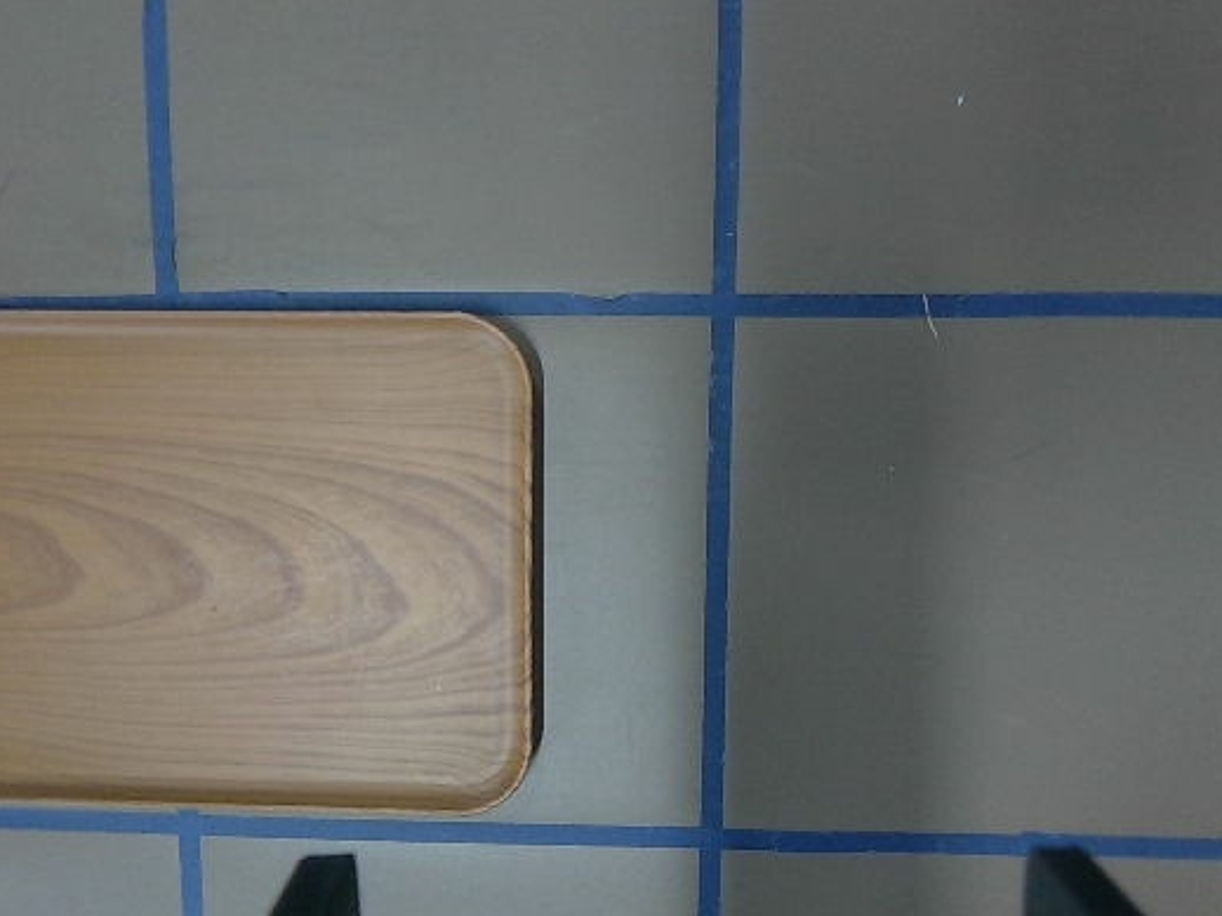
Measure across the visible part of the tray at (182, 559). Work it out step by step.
Real size ~ 22.5 cm
Edge pixels: (184, 802), (187, 315)
Size in pixels = sqrt((187 - 184)**2 + (802 - 315)**2) = 487 px
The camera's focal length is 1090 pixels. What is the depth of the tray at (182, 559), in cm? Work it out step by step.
Distance = focal length * real size / size in pixels = 1090 * 22.5 / 487 = 50.4 cm
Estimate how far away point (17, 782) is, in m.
0.509
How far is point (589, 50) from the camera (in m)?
0.457
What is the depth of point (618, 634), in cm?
48.9
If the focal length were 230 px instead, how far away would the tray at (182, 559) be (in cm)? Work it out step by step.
Distance = focal length * real size / size in pixels = 230 * 22.5 / 487 = 10.6 cm
